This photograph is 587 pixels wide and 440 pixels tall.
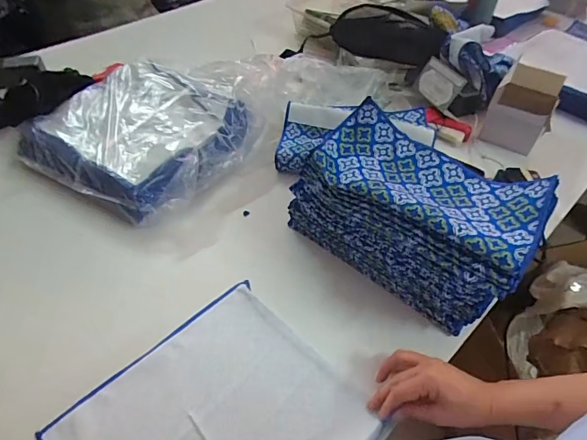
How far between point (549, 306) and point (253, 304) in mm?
846

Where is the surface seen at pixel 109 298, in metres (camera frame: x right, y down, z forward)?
(-0.280, 0.120, 0.624)

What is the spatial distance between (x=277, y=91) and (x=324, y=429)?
0.678 m

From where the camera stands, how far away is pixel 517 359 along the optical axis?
3.485ft

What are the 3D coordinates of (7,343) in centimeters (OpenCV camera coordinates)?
(-45.1, 19.4, 64.7)

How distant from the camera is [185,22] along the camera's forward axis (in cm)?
127.2

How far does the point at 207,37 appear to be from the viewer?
1.309 meters

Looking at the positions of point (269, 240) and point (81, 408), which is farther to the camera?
point (269, 240)

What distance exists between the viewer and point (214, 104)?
2.652 feet

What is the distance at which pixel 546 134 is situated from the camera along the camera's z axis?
2.748ft

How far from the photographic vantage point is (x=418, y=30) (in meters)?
1.062

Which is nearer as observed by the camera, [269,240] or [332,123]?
[269,240]

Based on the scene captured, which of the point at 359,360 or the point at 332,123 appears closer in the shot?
the point at 359,360

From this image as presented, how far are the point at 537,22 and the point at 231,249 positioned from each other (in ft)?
4.390

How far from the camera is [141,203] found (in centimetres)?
64.8

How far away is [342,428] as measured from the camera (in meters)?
0.462

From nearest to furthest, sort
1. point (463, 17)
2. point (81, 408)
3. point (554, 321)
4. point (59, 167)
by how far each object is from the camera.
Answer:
point (81, 408), point (59, 167), point (554, 321), point (463, 17)

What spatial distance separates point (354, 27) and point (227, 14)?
0.429 m

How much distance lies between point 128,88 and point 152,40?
0.549 m

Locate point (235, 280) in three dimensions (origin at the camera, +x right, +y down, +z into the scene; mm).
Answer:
(-93, 96, 648)

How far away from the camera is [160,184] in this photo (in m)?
0.651

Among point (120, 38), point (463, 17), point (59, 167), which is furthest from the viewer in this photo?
point (120, 38)

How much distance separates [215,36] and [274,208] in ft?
2.808
